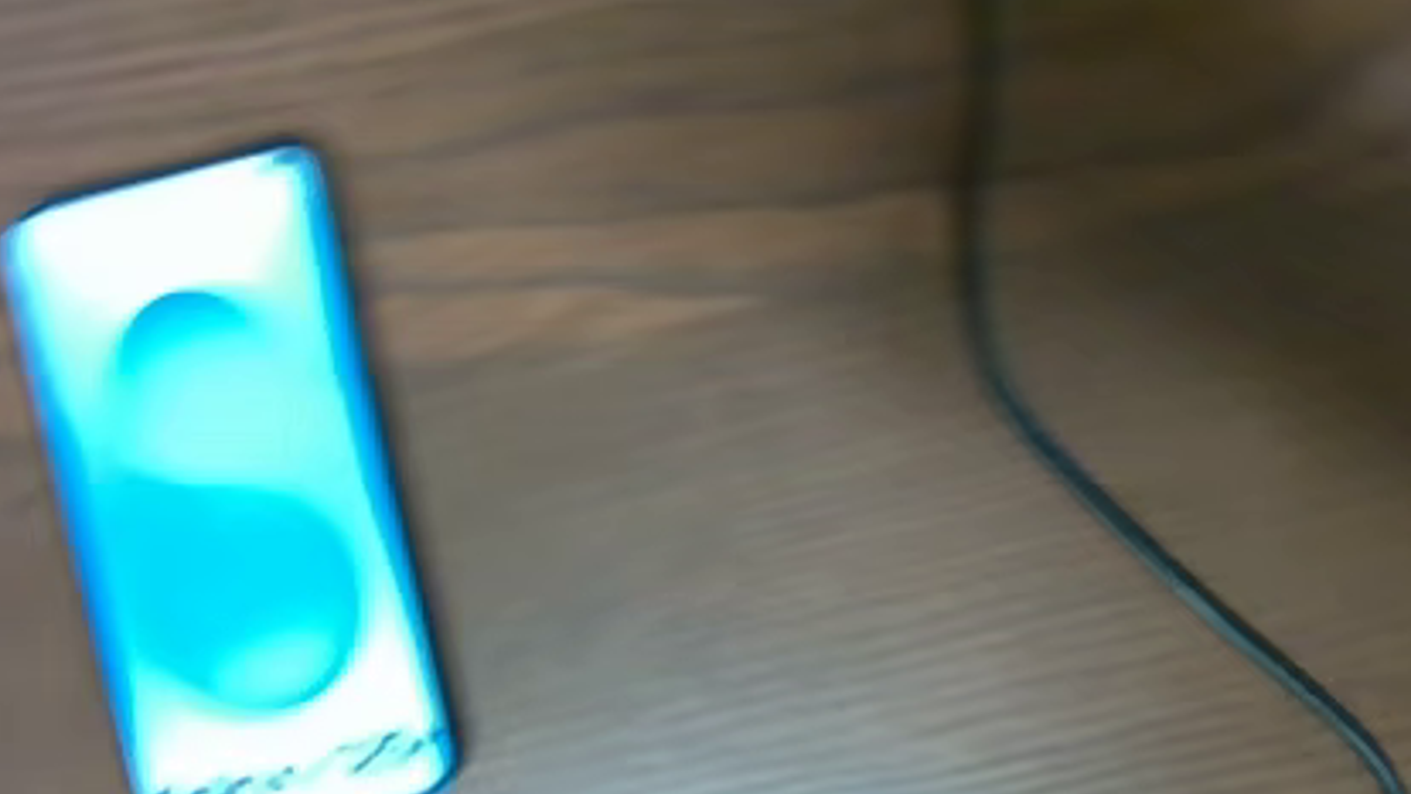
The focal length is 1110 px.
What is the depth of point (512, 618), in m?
0.264
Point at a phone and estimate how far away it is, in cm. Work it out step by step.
Position in the image: (175, 274)
Endpoints: (68, 540), (386, 463)
Size in pixels = √((386 - 68)² + (540 - 463)²) = 327 px
Real size ≈ 7.6 cm
Depth = focal length × real size / size in pixels = 1110 × 7.6 / 327 = 25.8 cm
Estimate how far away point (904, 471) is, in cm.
26.6
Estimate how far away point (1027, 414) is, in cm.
26.6
